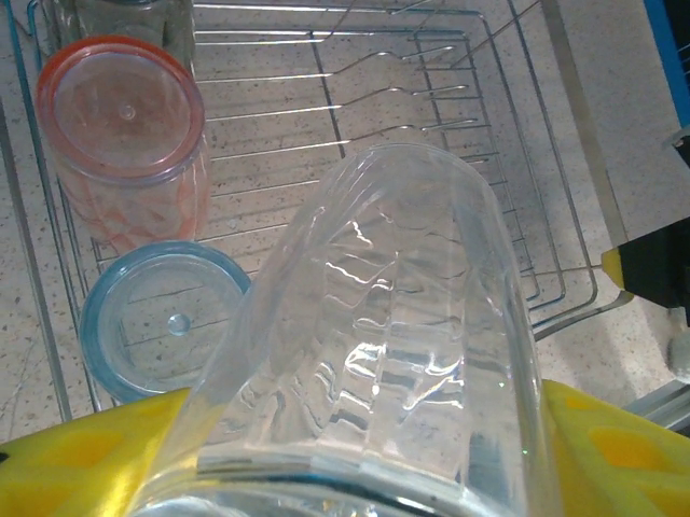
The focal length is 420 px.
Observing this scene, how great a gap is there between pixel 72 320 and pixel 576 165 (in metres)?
0.532

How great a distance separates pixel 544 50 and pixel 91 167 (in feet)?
1.755

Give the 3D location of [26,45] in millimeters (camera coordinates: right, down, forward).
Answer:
(-228, -152, 298)

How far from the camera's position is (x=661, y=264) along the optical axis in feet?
0.972

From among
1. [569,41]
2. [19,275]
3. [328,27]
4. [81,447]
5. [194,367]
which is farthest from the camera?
[569,41]

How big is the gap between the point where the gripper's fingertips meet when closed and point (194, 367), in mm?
94

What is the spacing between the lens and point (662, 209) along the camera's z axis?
21.63 inches

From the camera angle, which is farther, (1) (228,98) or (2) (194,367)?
(1) (228,98)

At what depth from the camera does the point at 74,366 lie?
0.281m

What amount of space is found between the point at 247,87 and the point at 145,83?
204 mm

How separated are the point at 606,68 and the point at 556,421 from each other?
0.631 metres

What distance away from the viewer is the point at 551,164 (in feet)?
1.582

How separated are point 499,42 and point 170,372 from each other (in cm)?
49.8

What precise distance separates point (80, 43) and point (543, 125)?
1.557ft

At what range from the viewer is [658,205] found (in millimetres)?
546

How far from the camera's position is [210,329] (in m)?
0.168

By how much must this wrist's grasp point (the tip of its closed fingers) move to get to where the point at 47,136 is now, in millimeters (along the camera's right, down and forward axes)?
(-111, -79, 60)

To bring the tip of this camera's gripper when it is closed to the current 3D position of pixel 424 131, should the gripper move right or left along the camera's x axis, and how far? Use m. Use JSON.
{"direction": "right", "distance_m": 0.078}

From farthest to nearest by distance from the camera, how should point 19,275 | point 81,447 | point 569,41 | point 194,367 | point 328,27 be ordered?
point 569,41
point 328,27
point 19,275
point 194,367
point 81,447

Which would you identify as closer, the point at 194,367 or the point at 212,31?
the point at 194,367

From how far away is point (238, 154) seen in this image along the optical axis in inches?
13.57

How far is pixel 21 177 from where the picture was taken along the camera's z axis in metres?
0.285

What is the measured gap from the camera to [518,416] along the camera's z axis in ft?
0.248

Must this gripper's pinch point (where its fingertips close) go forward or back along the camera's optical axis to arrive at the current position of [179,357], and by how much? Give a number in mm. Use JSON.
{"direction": "forward", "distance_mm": 69}

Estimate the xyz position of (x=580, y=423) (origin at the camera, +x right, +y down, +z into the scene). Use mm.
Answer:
(41, 29, 72)

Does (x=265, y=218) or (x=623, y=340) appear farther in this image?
(x=623, y=340)

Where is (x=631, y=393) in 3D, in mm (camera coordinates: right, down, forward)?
(328, 156, 476)
